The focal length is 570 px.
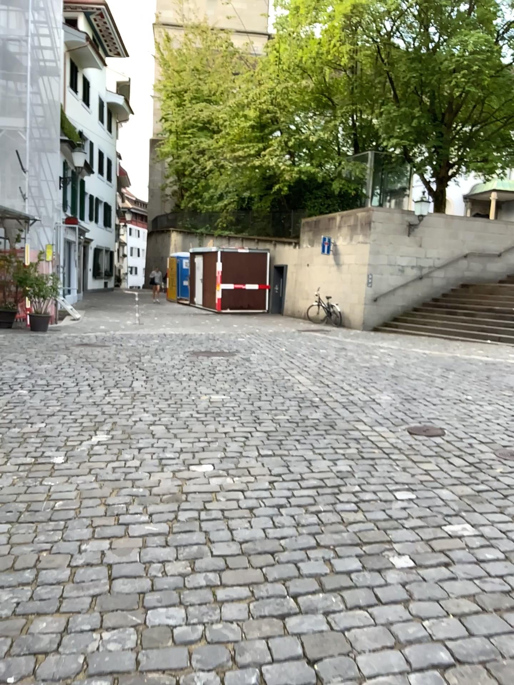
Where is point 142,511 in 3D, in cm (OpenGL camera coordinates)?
(-63, -93, -312)

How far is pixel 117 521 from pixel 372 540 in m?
1.30

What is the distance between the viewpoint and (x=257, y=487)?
3.51m

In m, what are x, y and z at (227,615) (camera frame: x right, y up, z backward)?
(-0.12, -1.06, -2.20)

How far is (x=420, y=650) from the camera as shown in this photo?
2.02 meters

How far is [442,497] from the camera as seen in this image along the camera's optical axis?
3373 mm

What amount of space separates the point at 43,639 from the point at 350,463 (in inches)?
94.7

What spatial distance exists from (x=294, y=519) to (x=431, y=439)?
77.1 inches

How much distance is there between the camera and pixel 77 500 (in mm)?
3242

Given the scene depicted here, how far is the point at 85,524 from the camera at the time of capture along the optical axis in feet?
9.67

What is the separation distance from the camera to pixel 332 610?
2244 millimetres

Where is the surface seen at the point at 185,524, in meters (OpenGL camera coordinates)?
(-0.38, -0.95, -2.97)

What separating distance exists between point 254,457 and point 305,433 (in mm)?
765

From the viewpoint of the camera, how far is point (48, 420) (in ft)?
15.9

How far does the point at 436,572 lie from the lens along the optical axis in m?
2.52

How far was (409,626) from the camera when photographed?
2.15 metres
